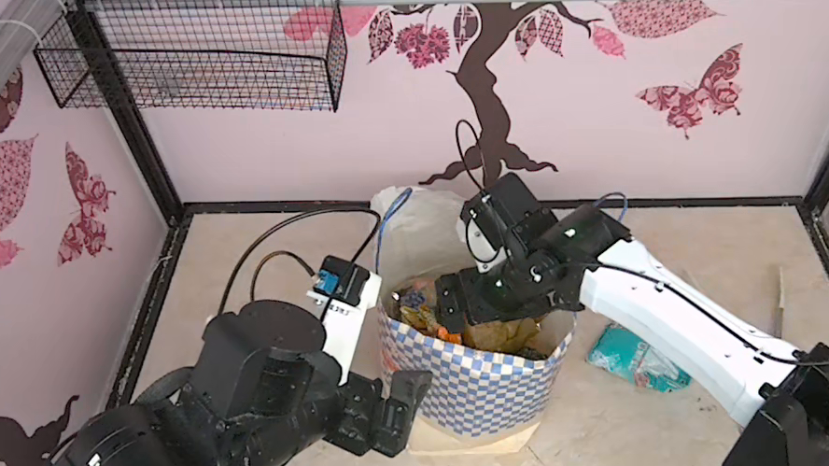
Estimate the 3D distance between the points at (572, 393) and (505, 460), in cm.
14.3
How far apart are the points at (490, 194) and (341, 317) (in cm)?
21.8
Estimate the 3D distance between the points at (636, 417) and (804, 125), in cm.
61.8
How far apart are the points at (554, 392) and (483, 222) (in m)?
0.399
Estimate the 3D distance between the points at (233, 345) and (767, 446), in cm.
38.7
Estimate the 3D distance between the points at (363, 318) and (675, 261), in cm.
76.8
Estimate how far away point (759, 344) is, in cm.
53.5
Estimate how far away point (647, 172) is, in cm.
124.0
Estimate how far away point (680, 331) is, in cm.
55.4
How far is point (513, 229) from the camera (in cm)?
65.7
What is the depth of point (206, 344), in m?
0.413
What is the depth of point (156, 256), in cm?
123.7
